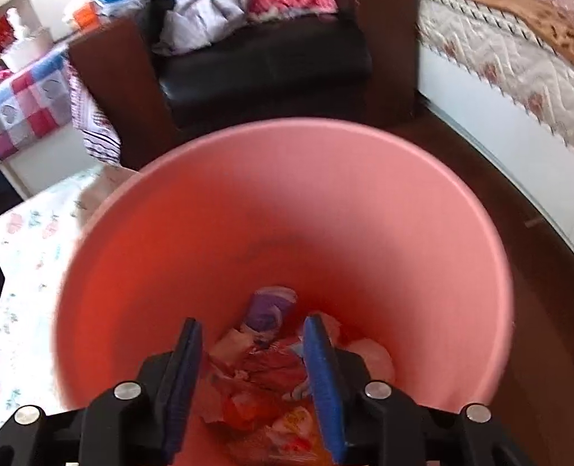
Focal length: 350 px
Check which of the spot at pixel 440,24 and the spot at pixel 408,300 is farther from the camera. The spot at pixel 440,24
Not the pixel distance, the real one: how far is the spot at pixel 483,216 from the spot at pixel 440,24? ~87.8 cm
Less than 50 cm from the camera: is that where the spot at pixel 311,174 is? Yes
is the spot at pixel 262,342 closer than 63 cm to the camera Yes
